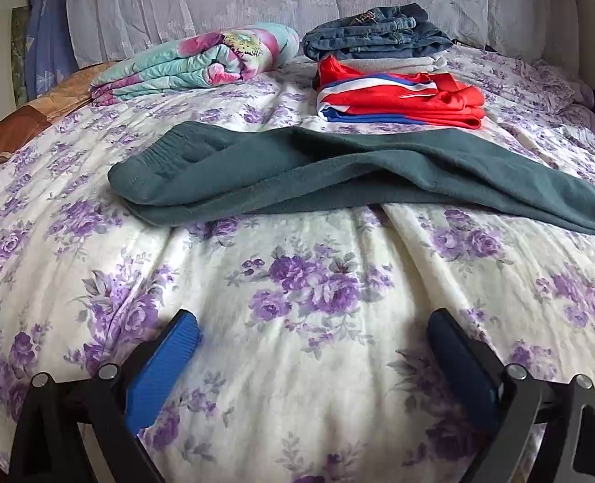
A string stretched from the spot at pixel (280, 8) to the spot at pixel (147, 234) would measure 34 in.
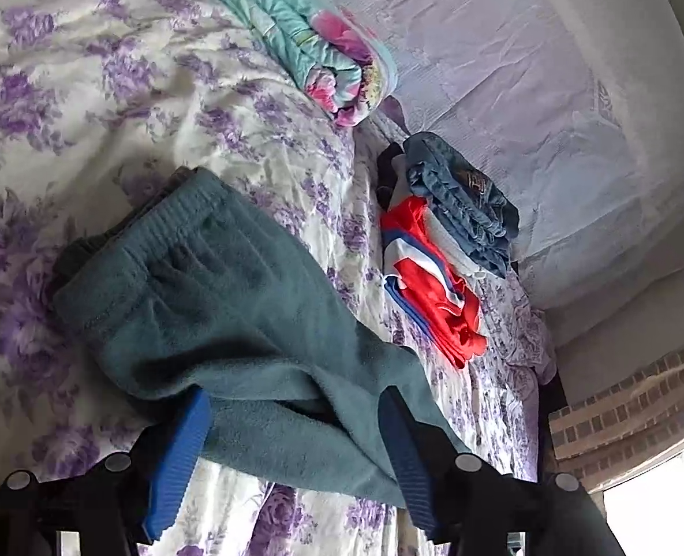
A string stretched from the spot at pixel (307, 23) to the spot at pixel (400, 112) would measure 18 in.
